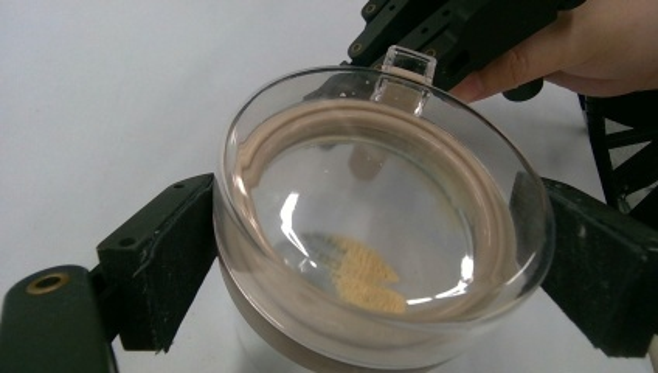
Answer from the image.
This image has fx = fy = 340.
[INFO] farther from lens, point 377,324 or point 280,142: point 280,142
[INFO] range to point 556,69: 148 mm
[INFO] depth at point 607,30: 137 mm
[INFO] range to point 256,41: 280 mm
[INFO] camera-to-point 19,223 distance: 163 mm
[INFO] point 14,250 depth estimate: 155 mm
